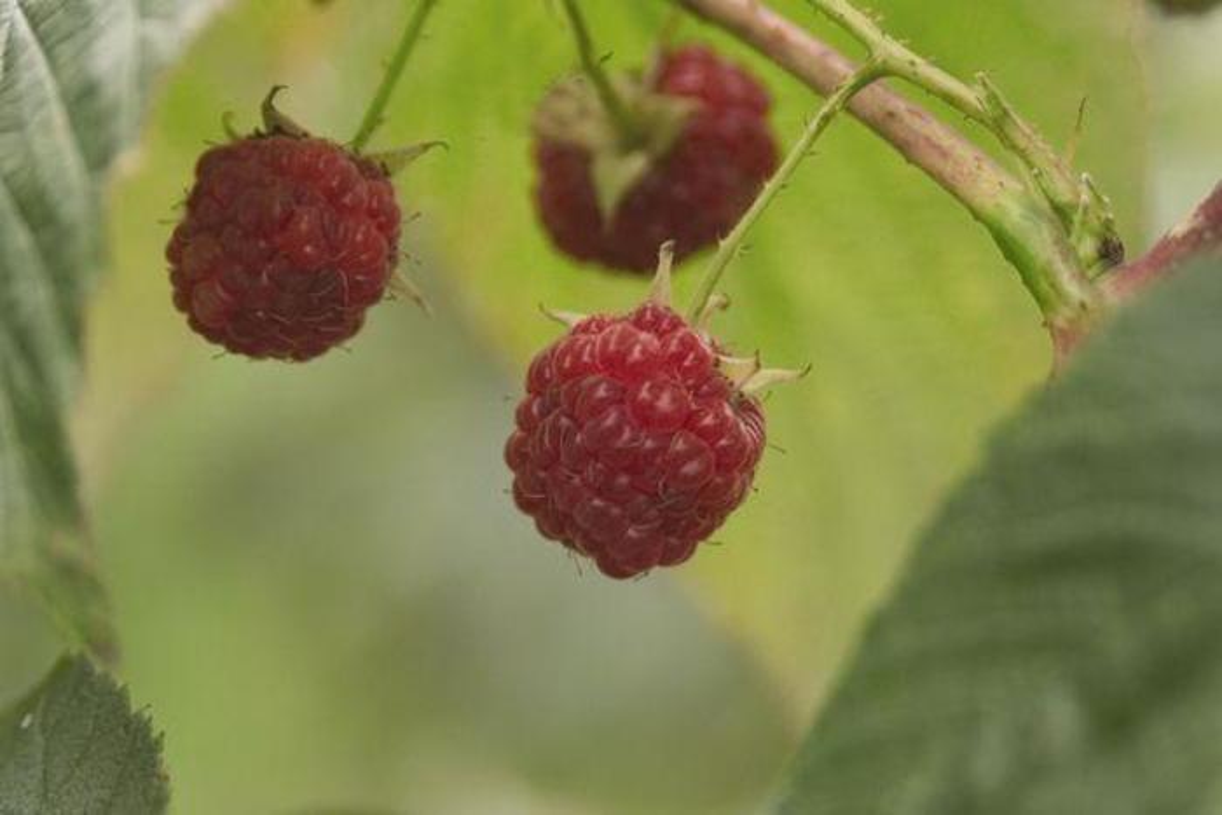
What's the distance from my viewpoint to the raspberry stem at pixel (779, 182)? A rough figure will do. Don't use digits.
Answer: twenty-three centimetres
the red raspberry at pixel (634, 442) broader than 0.7 centimetres
Answer yes or no.
Answer: yes
What size is the raspberry stem at pixel (779, 182) along its longest edge? A rough figure will do. Don't use digits.
Answer: two centimetres
how far away is the red raspberry at pixel (634, 442) from the camera in this shot
A rough figure will do. Don't use digits.
Answer: twenty-four centimetres
